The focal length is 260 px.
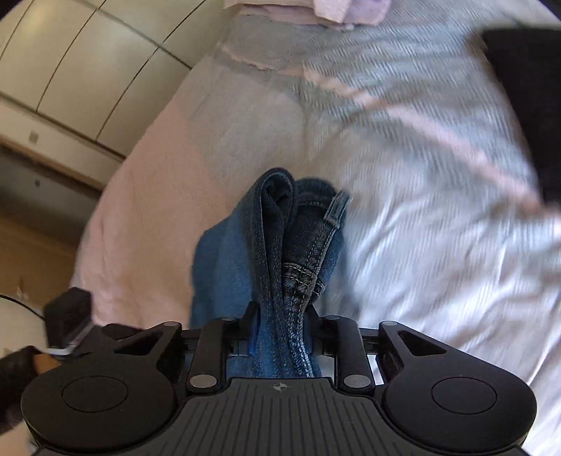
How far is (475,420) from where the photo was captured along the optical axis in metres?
0.036

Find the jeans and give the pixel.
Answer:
(280, 245)

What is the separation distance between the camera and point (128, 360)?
2.42 inches

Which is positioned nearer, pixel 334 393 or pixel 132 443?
pixel 132 443

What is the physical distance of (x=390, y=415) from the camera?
0.152 feet

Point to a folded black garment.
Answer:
[529, 105]

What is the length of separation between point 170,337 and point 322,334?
0.056 m

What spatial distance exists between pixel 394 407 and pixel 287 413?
25 millimetres

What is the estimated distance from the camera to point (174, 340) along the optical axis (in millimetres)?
79

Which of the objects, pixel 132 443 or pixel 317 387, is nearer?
pixel 132 443

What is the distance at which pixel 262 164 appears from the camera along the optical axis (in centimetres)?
26.6

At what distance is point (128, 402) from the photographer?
0.147 feet

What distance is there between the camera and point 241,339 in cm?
9.2

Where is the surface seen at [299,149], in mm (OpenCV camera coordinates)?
(14, -90, 237)

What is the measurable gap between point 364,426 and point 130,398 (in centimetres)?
5.4

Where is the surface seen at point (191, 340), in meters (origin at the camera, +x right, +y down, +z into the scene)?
(-0.033, 0.034, 0.084)

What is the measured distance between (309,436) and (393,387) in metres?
0.025

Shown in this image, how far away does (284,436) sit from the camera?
4.3 cm
